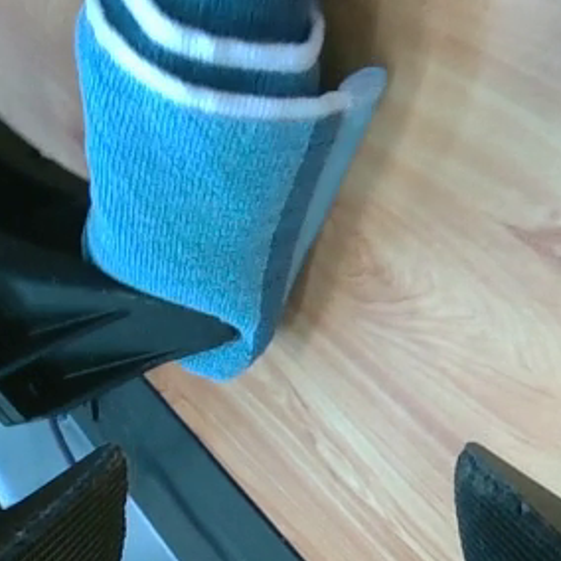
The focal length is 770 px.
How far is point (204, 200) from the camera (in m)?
0.194
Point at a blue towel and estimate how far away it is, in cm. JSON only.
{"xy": [218, 143], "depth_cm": 17.9}
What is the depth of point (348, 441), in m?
0.269
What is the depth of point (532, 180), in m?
0.168
